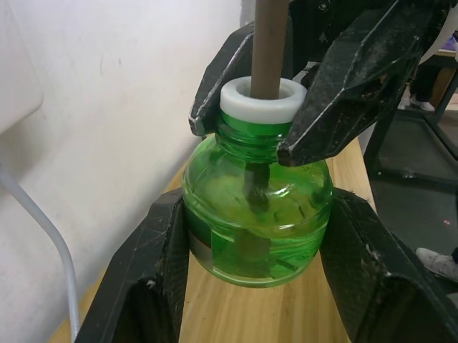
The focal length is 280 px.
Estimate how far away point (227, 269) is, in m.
0.079
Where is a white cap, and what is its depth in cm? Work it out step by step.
Location: (237, 105)
Edge pixels: (220, 98), (302, 103)
Span in pixels = √((302 − 220)² + (103 − 98)²) = 82 px
Real span ≈ 1.9 cm
Depth = focal length × real span / span in pixels = 280 × 1.9 / 82 = 6.5 cm
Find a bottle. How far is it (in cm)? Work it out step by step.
Location: (256, 231)
Edge pixels: (183, 177), (332, 187)
Span in pixels = √((332 − 183)² + (187 − 177)²) = 149 px
Real span ≈ 4.1 cm
Depth = focal length × real span / span in pixels = 280 × 4.1 / 149 = 7.7 cm
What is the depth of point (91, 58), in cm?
25.1
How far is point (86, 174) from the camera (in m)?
0.275
